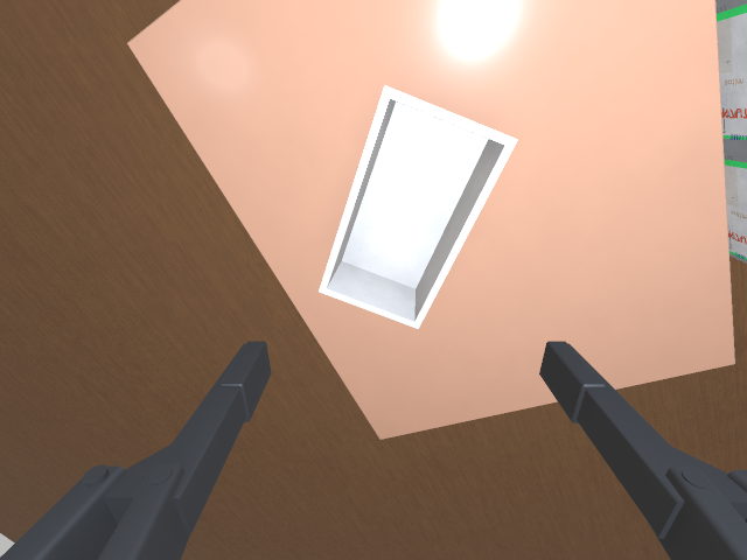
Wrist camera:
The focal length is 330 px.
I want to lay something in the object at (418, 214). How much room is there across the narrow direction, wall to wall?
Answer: 11cm
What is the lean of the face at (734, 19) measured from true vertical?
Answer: 0°
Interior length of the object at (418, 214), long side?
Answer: 21cm
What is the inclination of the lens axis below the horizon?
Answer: 62°
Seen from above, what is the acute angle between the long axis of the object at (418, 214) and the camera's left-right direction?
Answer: 70°
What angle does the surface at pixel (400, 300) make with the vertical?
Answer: 0°
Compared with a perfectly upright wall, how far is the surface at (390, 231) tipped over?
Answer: 90°
